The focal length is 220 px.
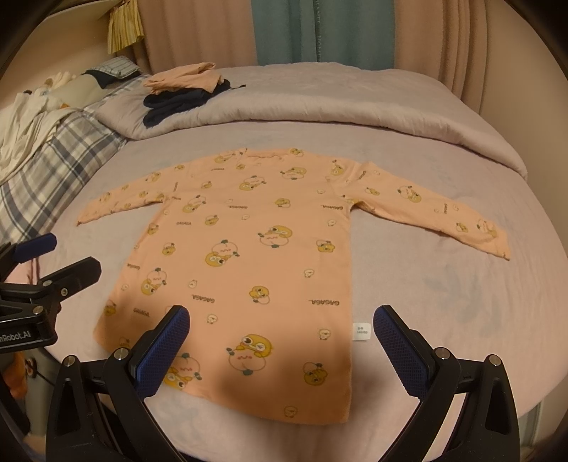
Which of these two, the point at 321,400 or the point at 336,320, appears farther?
the point at 336,320

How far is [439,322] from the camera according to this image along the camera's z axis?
8.26 inches

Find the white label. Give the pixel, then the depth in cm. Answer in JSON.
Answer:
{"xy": [361, 331], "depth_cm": 21.7}

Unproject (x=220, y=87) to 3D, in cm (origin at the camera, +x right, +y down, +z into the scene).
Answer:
(-22.9, -57.1, 62.8)

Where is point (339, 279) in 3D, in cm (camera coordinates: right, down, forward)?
(6.8, 4.4, 26.0)

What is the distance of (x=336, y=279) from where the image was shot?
26.0 centimetres

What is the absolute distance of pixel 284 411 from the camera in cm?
17.1

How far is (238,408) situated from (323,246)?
0.226m

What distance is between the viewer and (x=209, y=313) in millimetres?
245

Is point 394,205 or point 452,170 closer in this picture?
point 394,205

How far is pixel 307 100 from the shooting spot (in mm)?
518

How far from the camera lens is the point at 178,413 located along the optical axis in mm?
169

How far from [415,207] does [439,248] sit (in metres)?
0.088

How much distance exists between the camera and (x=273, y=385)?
0.622 feet

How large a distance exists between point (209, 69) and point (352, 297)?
2.842 feet

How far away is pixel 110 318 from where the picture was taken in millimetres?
238

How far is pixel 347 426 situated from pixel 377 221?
0.283 metres

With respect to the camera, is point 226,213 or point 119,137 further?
point 119,137
